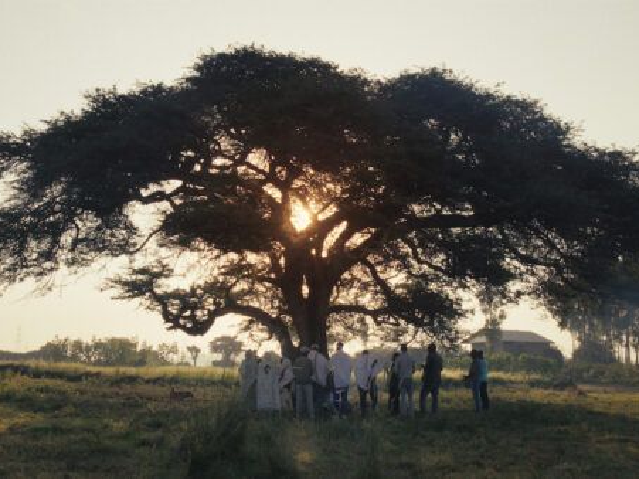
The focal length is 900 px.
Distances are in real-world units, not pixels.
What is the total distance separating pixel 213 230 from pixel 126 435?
37.0 ft

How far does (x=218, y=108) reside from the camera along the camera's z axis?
98.8 feet

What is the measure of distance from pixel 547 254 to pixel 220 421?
2222cm

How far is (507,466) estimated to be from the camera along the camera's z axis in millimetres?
14713

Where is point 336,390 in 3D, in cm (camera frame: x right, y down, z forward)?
(47, 421, 2501)

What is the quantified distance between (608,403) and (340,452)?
19.6 meters

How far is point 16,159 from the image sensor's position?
30.4 metres

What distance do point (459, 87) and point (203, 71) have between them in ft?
29.5

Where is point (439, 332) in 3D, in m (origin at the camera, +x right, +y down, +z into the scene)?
(4.68, 3.60, 34.78)

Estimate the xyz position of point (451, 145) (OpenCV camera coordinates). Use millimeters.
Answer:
(4506, -3222, 30608)

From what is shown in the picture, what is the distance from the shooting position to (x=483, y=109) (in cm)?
3090

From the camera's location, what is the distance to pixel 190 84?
30.9m

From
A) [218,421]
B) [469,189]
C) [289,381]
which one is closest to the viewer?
[218,421]

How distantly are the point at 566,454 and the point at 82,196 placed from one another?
18360mm

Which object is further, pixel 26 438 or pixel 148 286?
pixel 148 286

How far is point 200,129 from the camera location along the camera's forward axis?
29.9m

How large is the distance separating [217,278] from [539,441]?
16614 millimetres

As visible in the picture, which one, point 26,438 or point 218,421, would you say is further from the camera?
point 26,438

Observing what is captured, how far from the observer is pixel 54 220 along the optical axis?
29.9 m

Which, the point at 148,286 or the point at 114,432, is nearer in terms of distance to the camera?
the point at 114,432

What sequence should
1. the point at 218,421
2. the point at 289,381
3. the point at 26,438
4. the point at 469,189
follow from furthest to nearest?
1. the point at 469,189
2. the point at 289,381
3. the point at 26,438
4. the point at 218,421

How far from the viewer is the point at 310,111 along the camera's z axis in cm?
2760

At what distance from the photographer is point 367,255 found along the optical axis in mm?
33414
